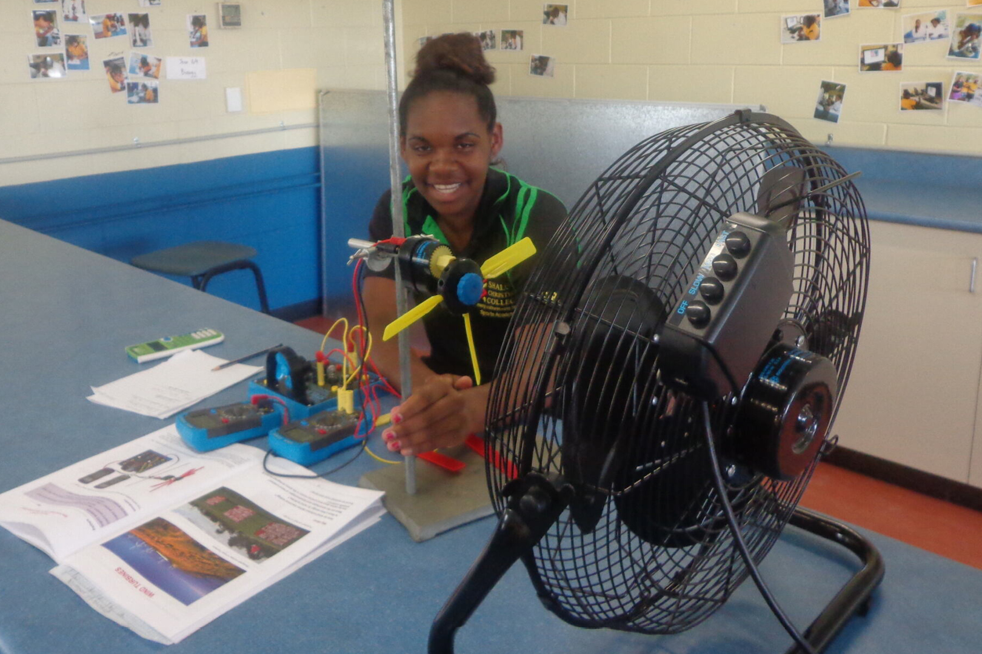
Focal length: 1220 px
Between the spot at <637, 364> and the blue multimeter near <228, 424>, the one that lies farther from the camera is the blue multimeter near <228, 424>.
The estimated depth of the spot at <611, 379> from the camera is 1.09 meters.
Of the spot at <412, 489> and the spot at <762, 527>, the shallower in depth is the spot at <762, 527>.
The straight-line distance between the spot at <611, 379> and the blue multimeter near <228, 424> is 0.69 meters.
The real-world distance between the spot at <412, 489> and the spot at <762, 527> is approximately 0.44 meters.
